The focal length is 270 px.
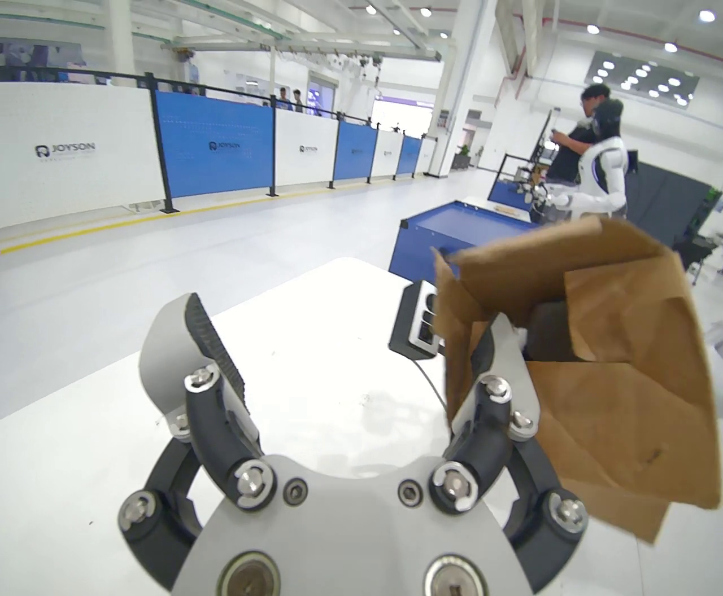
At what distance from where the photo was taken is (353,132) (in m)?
4.33

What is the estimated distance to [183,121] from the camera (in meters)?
2.40

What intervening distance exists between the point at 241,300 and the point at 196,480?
1496 mm

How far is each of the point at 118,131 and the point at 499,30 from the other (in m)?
7.21

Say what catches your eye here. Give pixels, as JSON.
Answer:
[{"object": "carton", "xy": [609, 395]}]

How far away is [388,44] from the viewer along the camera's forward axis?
5527mm

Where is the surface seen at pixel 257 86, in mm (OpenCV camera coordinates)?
(-1959, -4564, 5420)

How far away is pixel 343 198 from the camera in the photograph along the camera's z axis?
4.16 m

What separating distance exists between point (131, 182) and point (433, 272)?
2.86 meters

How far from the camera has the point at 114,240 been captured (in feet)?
6.58

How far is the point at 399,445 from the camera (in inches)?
13.74

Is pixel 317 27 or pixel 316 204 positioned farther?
pixel 317 27

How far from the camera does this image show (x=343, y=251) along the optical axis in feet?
8.23

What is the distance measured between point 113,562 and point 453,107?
22.777 feet

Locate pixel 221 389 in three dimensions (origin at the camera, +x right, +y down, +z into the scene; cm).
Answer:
(-3.9, 2.5, 8.0)

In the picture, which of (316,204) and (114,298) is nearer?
(114,298)

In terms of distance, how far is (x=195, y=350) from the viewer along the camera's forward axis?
0.09 m
